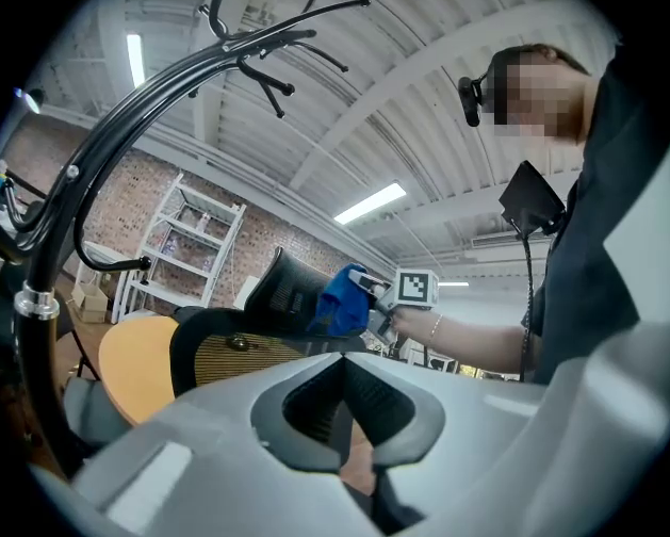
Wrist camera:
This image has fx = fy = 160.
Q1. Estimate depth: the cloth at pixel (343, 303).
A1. 0.353 m

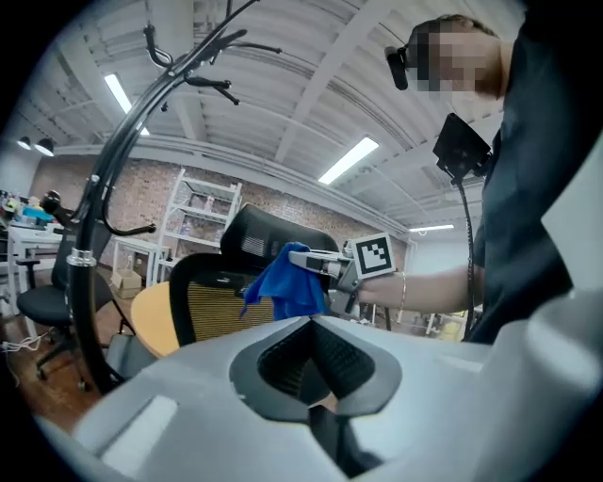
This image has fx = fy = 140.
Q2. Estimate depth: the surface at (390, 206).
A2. 3.243 m

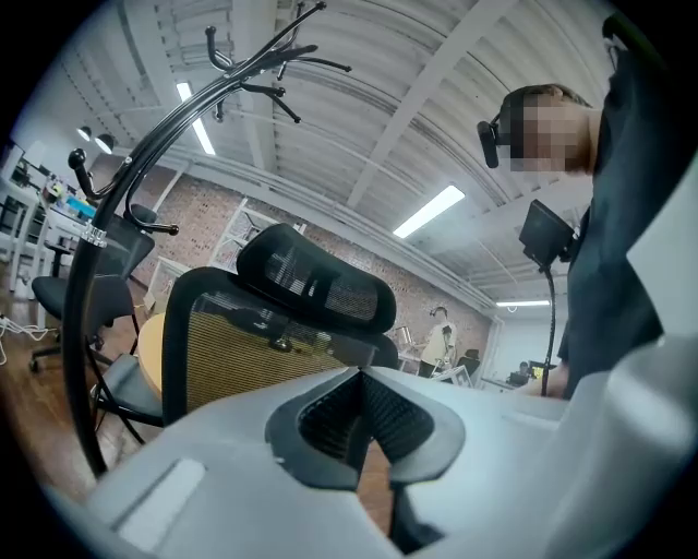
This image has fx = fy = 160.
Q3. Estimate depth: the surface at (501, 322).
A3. 3.284 m

